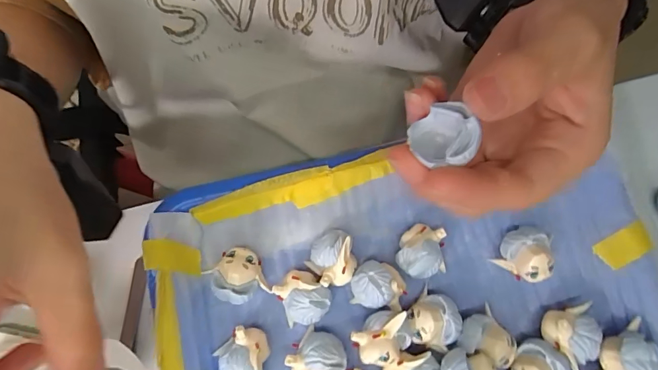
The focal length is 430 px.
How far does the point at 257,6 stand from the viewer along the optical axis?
249mm

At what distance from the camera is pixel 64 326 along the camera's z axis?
154 mm

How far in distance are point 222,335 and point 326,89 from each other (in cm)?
19.1

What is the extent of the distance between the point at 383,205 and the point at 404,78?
0.139 metres

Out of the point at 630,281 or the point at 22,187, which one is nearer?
the point at 22,187

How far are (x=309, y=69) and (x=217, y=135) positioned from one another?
10.5 cm

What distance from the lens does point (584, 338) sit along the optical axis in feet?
0.687

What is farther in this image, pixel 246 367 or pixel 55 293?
pixel 246 367

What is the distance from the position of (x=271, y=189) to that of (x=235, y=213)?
0.025 m

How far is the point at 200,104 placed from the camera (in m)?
0.360

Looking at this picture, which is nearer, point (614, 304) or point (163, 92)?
point (614, 304)

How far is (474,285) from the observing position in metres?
0.235

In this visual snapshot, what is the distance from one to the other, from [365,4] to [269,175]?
11.2cm

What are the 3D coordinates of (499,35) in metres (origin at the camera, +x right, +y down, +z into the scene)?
(0.080, -0.071, 0.202)

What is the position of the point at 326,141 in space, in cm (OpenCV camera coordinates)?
(-0.2, -3.4, 33.5)

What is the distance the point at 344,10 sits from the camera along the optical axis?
254 mm

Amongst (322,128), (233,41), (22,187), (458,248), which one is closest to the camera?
(22,187)

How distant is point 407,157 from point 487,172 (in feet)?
0.091

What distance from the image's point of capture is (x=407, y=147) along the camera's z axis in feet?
0.499

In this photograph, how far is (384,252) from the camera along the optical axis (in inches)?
9.52

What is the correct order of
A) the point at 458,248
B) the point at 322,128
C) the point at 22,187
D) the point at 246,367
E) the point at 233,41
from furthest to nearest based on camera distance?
1. the point at 322,128
2. the point at 233,41
3. the point at 458,248
4. the point at 246,367
5. the point at 22,187

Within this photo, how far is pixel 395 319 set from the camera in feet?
0.674

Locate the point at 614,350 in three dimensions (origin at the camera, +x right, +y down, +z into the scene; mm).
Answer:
(139, 80, 207)
